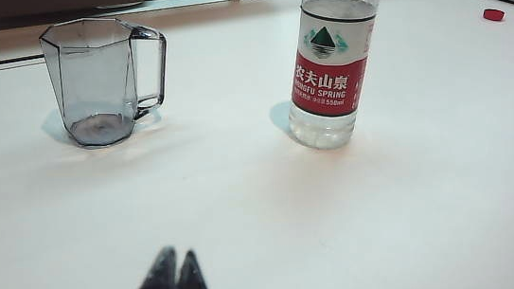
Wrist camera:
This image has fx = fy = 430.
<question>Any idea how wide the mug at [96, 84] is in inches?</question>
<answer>4.2</answer>
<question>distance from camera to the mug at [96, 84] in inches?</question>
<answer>14.8</answer>
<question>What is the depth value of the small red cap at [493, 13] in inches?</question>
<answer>30.7</answer>
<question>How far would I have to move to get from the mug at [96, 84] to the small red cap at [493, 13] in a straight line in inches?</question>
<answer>29.1</answer>
